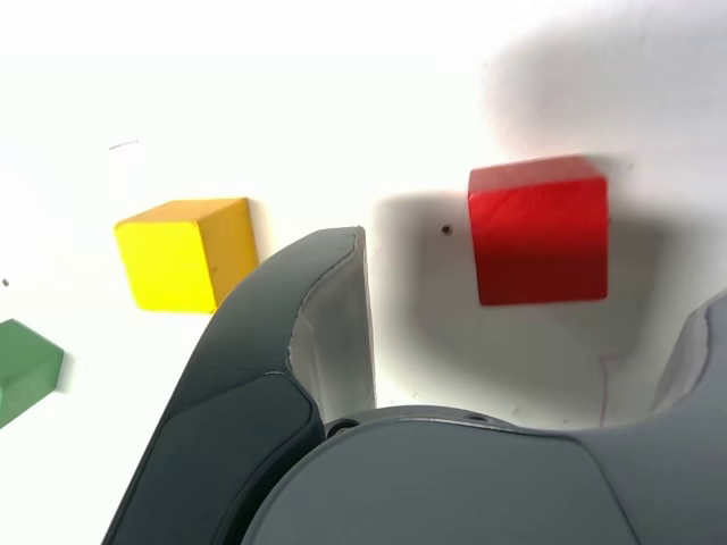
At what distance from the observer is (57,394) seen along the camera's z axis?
295 millimetres

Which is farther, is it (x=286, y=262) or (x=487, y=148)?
(x=487, y=148)

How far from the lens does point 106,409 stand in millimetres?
289

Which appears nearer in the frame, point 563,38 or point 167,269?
point 563,38

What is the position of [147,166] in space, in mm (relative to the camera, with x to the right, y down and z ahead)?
(-101, -51, 209)

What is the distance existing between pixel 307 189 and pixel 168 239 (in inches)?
2.39

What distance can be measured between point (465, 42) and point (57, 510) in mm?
440

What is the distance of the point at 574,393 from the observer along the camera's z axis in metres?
0.20

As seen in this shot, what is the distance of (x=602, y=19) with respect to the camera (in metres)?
0.14

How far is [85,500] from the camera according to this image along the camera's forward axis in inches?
13.31

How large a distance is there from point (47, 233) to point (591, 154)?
270 millimetres

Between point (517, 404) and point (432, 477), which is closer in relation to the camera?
point (432, 477)

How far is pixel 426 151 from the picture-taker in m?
0.17

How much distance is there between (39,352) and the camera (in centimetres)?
26.7

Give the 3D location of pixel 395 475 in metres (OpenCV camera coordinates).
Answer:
(0.004, 0.025, 0.055)

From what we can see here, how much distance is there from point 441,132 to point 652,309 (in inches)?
4.38

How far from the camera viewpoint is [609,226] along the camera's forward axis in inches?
6.69

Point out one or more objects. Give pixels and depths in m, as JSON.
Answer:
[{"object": "yellow cube", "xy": [185, 253], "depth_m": 0.174}, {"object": "red cube", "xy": [539, 229], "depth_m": 0.142}, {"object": "green cube", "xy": [24, 369], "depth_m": 0.256}]
